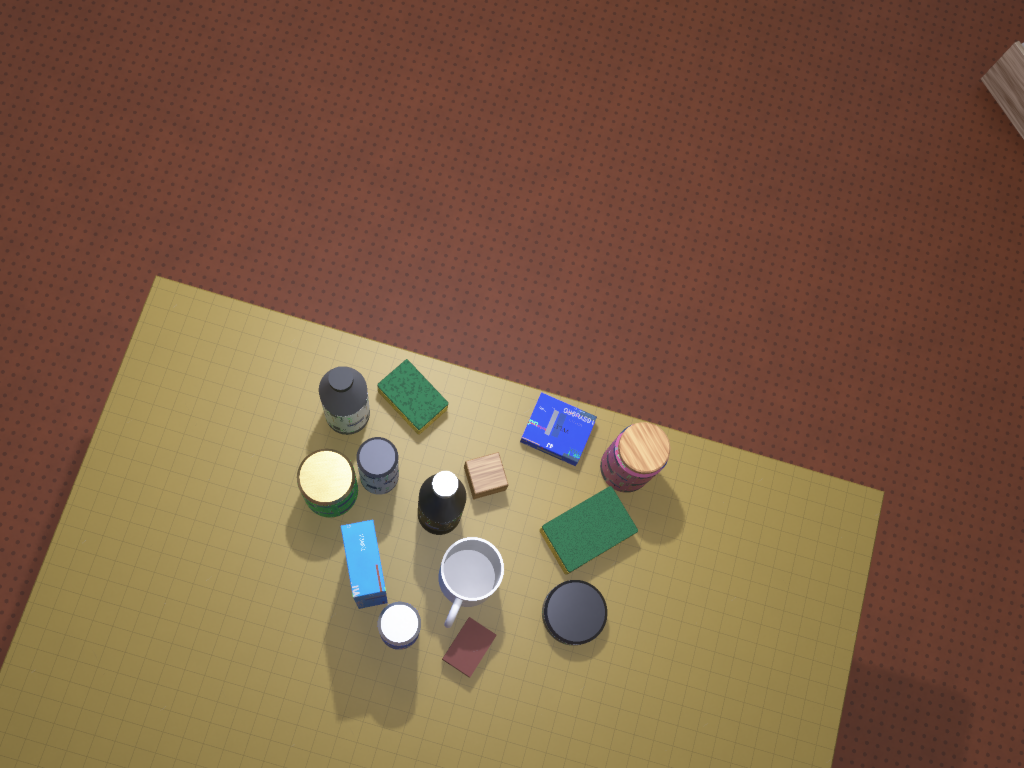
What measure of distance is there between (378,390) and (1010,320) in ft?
4.959

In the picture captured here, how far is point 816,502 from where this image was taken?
5.392ft

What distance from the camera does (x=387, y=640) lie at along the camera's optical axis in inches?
55.63

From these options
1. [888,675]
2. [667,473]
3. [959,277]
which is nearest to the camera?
[667,473]

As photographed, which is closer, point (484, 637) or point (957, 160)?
point (484, 637)

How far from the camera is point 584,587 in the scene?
154.8cm

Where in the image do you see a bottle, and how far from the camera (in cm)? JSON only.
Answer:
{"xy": [345, 400], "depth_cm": 146.6}

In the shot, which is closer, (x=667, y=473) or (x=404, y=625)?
(x=404, y=625)

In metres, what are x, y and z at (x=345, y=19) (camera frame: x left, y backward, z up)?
(0.359, -2.504, 0.785)

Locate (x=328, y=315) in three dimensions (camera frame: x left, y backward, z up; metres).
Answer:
(0.368, -2.330, 0.137)

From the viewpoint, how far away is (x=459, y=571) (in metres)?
1.569

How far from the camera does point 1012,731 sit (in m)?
2.240

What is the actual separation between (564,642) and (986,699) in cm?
114.5

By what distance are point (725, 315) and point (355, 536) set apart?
1.244 meters

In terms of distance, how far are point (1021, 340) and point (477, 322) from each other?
3.772 feet

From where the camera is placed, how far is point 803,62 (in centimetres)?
258.0

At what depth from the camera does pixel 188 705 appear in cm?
149.8

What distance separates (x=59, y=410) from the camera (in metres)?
2.233
